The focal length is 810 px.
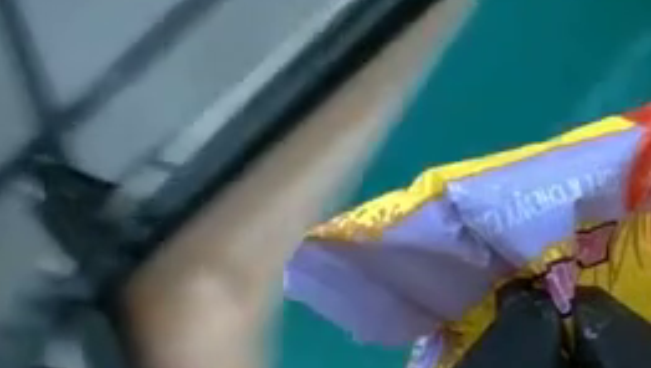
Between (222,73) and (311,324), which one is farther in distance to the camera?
(222,73)

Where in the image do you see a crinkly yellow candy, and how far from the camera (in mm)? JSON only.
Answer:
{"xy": [555, 222], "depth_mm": 101}

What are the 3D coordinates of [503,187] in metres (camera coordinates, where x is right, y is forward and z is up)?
(0.023, 0.103, 0.000)

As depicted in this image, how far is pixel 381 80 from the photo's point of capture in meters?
0.35

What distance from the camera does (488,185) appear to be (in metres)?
0.10

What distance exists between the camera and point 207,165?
1.247 feet

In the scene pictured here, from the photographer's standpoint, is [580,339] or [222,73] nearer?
[580,339]

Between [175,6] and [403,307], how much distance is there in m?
1.78

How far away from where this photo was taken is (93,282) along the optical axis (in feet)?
1.24

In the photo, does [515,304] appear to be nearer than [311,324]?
Yes

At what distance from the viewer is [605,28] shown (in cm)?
26.7

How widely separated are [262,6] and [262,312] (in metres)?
1.39

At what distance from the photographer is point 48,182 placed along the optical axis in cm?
40.9

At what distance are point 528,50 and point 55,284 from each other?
0.795ft

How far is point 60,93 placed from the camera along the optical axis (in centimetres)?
194.9

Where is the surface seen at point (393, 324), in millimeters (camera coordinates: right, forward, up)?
(10, 114, -20)

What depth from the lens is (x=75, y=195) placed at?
400 millimetres

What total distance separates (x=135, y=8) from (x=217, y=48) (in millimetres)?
288
